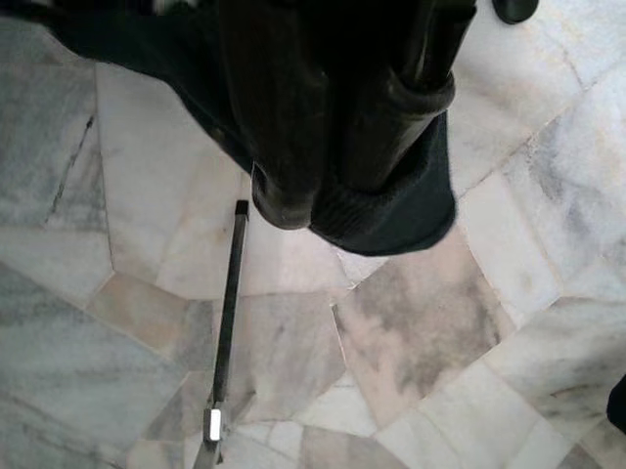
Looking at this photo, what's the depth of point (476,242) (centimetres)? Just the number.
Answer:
70.6
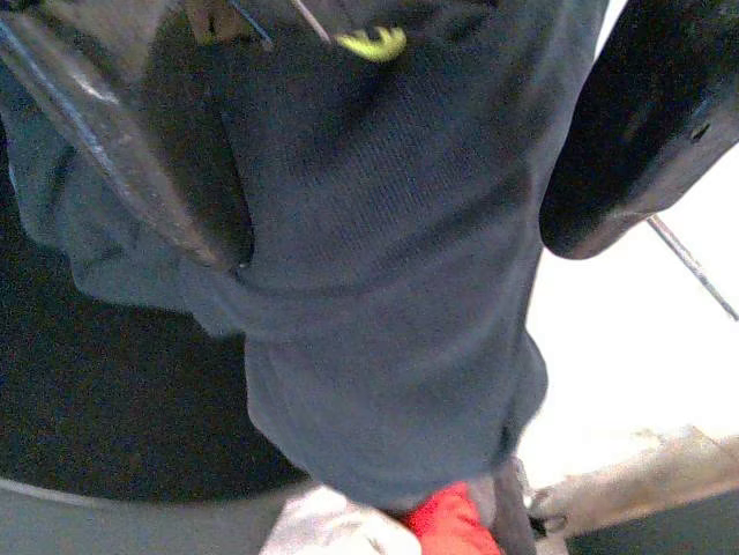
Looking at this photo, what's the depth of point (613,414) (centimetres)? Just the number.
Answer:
112.0
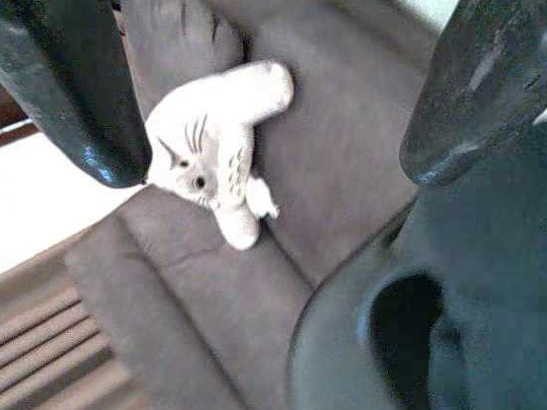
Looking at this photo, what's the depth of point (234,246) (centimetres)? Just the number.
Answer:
96.6
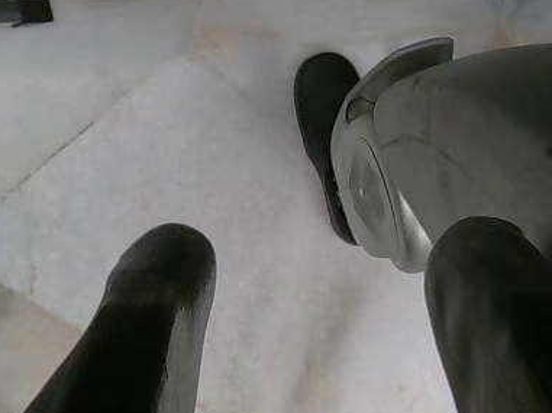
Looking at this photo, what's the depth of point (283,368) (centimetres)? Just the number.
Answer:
61.2
